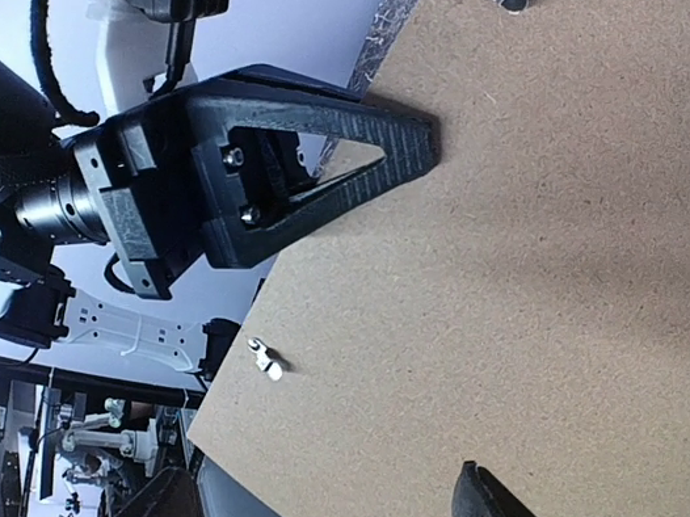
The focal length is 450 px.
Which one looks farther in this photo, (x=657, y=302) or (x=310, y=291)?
(x=310, y=291)

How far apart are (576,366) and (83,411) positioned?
3.621 feet

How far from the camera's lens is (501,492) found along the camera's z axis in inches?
3.01

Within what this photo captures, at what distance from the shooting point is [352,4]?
0.695 meters

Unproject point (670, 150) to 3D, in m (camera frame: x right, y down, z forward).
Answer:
(0.095, -0.031, 0.105)

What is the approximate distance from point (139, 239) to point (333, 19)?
688 millimetres

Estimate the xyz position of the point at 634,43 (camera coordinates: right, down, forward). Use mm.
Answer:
(82, -60, 99)

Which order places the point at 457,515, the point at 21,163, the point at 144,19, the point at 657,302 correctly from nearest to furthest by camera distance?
the point at 457,515
the point at 657,302
the point at 144,19
the point at 21,163

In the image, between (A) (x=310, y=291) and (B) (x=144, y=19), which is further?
(A) (x=310, y=291)

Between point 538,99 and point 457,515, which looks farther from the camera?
point 538,99

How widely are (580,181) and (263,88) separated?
4.08 inches

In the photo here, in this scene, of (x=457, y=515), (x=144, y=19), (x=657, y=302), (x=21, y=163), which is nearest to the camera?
(x=457, y=515)

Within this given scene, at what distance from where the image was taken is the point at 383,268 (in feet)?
0.534

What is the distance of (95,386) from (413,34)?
0.885 m

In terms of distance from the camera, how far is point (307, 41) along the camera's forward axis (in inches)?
27.30

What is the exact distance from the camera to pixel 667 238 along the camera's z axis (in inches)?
4.35

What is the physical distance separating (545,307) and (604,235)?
3.0 cm

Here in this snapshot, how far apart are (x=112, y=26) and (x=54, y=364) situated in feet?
2.682

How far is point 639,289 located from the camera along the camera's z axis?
0.117 meters

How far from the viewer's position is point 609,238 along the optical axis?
120mm

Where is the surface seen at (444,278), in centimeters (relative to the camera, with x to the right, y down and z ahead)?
(3.4, 0.7, 15.2)

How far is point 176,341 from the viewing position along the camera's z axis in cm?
53.7

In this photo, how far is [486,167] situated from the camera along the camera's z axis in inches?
5.24
